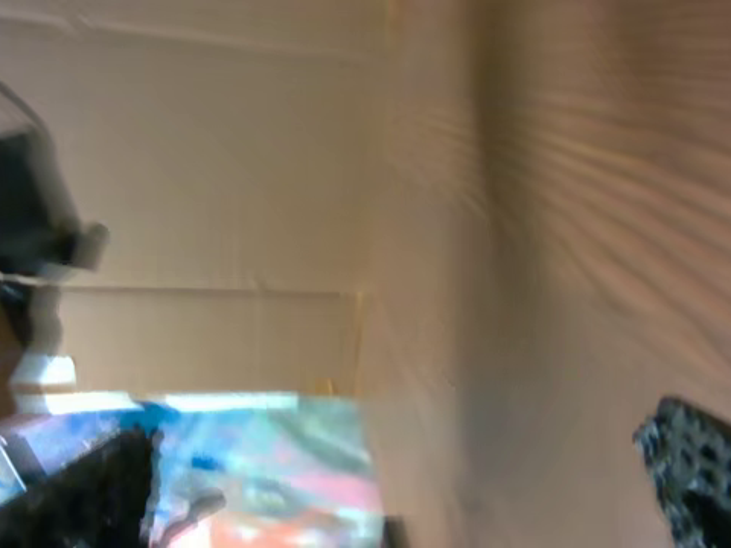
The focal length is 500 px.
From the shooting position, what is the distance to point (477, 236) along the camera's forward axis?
0.378 metres

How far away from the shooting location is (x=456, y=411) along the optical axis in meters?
0.415

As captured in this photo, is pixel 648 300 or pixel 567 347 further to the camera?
pixel 567 347

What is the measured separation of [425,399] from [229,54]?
54.8 centimetres

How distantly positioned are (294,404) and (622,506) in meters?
0.788

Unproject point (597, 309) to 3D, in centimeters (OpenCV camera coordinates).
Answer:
(11.2, 1.7, 23.3)

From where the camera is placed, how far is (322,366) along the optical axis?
0.913 meters

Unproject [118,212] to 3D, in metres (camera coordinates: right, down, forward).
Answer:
(-0.377, -0.094, 0.766)

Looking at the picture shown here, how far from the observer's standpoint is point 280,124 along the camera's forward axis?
747mm

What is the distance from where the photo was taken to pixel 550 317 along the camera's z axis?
0.274 m

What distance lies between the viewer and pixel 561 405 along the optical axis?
0.860 ft

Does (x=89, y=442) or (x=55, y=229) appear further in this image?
(x=89, y=442)

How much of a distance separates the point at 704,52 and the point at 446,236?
279 millimetres

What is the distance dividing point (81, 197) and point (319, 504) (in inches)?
29.11

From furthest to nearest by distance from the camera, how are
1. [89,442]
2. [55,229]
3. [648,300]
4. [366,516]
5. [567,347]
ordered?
[366,516]
[89,442]
[55,229]
[567,347]
[648,300]

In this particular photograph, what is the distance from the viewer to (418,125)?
54.1 centimetres

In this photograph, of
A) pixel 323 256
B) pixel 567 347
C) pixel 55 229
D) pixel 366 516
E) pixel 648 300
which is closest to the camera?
pixel 648 300

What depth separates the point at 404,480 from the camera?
0.567 metres

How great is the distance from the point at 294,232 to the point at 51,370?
473 millimetres

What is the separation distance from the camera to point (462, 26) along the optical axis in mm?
417

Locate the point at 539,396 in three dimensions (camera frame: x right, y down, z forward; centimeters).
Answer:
(10.1, 7.1, 28.3)

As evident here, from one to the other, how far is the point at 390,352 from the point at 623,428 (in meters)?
0.442

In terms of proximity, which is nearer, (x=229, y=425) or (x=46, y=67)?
(x=46, y=67)
